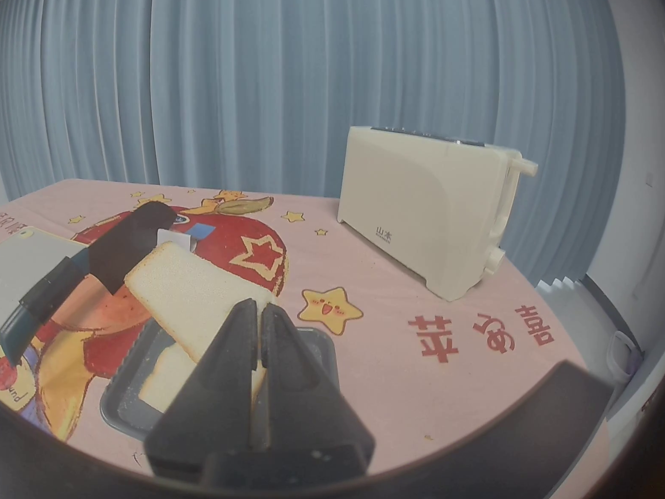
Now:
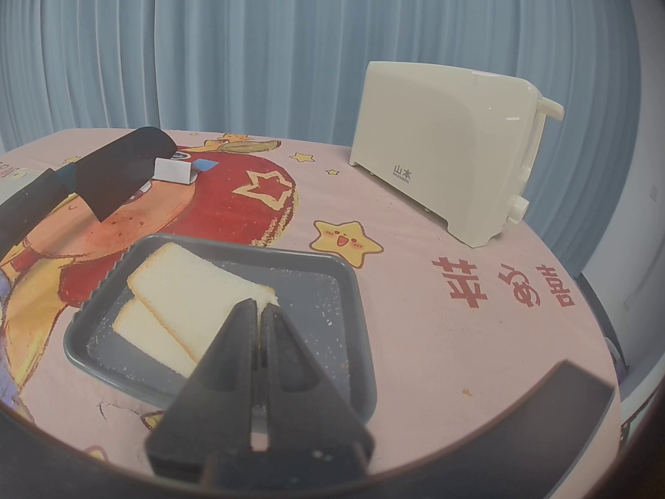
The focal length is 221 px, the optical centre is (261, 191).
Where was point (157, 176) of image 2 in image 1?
[160, 246]
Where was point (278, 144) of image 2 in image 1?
[271, 202]
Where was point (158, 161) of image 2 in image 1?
[160, 232]
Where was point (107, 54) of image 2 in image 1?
[105, 101]
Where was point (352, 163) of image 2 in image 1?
[340, 220]
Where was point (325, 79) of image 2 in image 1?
[314, 123]
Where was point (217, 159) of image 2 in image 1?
[214, 223]
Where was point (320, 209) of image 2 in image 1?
[308, 276]
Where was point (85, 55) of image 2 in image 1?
[84, 101]
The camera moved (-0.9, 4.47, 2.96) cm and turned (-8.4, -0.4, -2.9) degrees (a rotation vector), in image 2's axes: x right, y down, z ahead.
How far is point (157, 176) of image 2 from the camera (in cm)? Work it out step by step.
Match in image 1: (160, 246)
Lens distortion: too large to triangulate
Estimated depth ≈ 26.4 cm
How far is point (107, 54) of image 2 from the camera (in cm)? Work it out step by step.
Match in image 1: (105, 101)
Lens distortion: too large to triangulate
Estimated depth ≈ 95.8 cm
